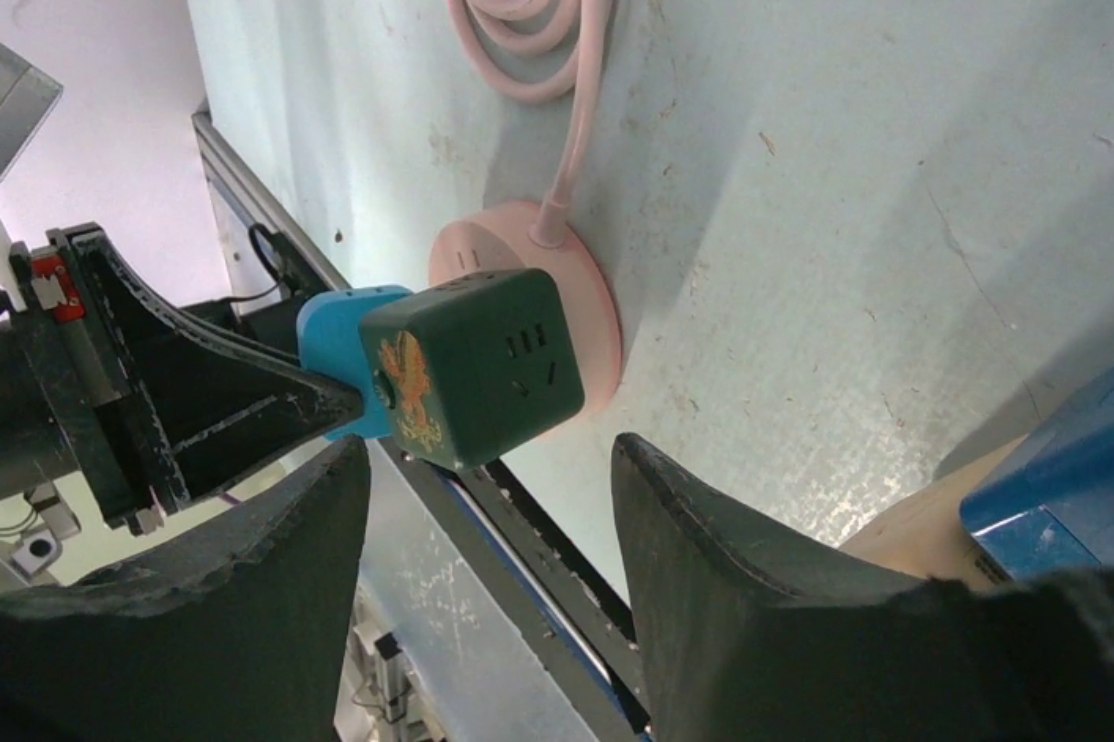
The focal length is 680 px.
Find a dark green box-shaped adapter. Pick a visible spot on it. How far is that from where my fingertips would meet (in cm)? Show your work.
Where the fingertips would meet: at (487, 446), depth ~ 14.9 cm
Dark green box-shaped adapter: at (468, 347), depth ~ 21.5 cm
Ahead = object depth - fingertip depth = 21.5 - 14.9 = 6.6 cm
Right of the fingertips ~ -0.6 cm
Down from the fingertips ~ -2.3 cm
Distance = sqrt(ahead**2 + right**2 + down**2) = sqrt(6.6**2 + (-0.6)**2 + (-2.3)**2) = 7.0 cm
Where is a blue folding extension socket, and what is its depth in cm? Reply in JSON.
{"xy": [1058, 512], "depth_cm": 10.3}
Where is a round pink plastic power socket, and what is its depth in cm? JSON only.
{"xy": [482, 241], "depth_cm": 27.0}
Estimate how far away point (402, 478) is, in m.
0.563
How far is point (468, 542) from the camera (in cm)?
48.7
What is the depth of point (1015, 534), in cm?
10.9
